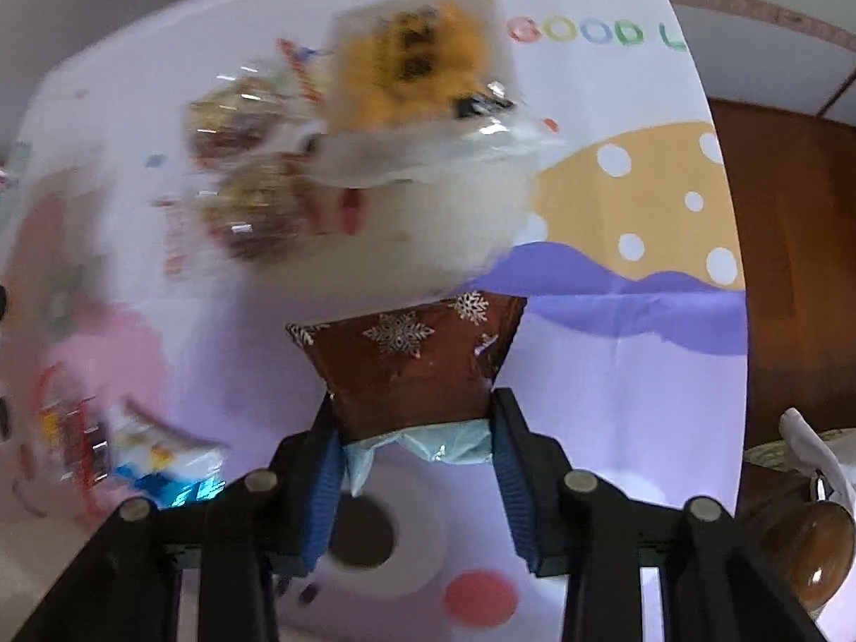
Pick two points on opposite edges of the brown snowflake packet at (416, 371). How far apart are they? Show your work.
Actual size ≈ 3.1 cm
Edges: (405, 308), (426, 424)
Size in the image = sqrt((426 - 405)^2 + (424 - 308)^2) = 118 px
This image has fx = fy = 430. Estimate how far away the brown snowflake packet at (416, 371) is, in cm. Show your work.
Distance from the camera = focal length * actual size / size in the image = 430 * 3.1 / 118 = 11.3 cm
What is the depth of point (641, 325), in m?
0.173
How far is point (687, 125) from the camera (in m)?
0.187
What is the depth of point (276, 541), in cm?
6.5
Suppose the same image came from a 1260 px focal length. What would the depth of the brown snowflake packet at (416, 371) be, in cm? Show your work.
Distance from the camera = focal length * actual size / size in the image = 1260 * 3.1 / 118 = 33.1 cm
